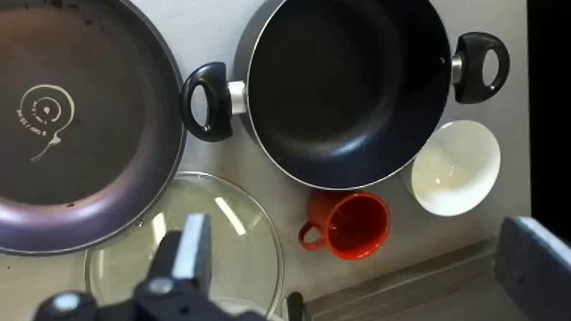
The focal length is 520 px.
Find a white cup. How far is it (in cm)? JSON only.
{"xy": [457, 167], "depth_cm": 75.0}
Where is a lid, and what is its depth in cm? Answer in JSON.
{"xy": [239, 248], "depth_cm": 70.4}
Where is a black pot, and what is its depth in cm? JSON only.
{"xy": [346, 78], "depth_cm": 68.8}
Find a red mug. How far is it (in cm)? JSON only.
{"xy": [358, 227], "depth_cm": 71.4}
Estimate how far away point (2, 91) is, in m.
0.58
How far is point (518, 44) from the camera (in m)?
0.73
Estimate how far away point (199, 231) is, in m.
0.14
